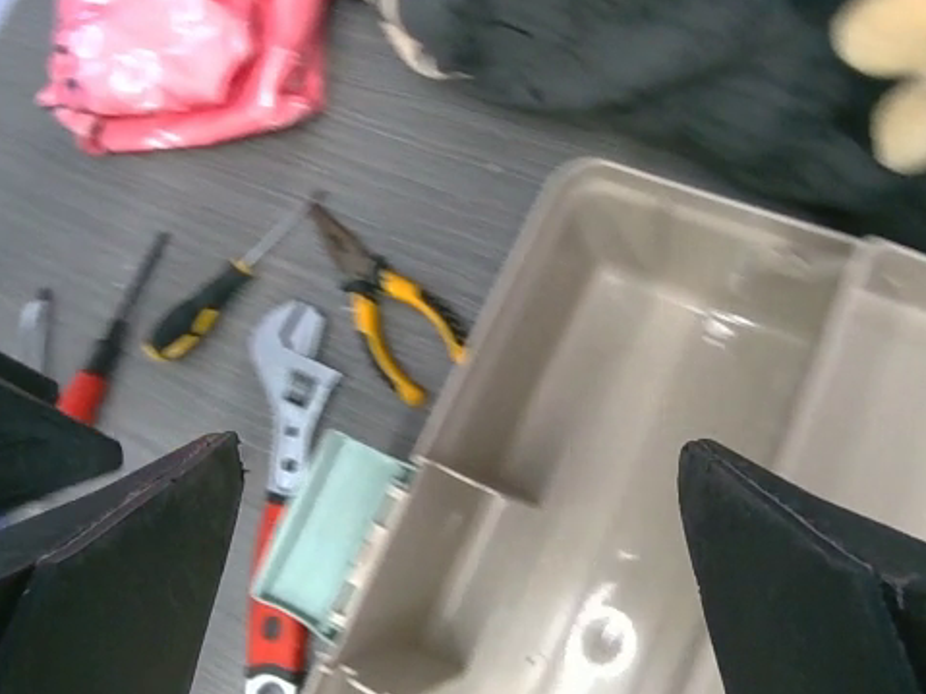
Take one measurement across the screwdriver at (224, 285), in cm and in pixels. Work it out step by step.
True size: about 14.5 cm
Edges: (153, 357), (306, 204)
Size in pixels = sqrt((306 - 153)^2 + (357 - 204)^2) = 216 px
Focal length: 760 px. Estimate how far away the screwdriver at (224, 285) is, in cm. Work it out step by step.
Distance = focal length * true size / size in pixels = 760 * 14.5 / 216 = 51.0 cm
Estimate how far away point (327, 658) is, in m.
0.331
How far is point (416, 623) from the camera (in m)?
0.409
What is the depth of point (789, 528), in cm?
9.9
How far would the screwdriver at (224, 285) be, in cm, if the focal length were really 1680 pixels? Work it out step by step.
Distance = focal length * true size / size in pixels = 1680 * 14.5 / 216 = 112.8 cm
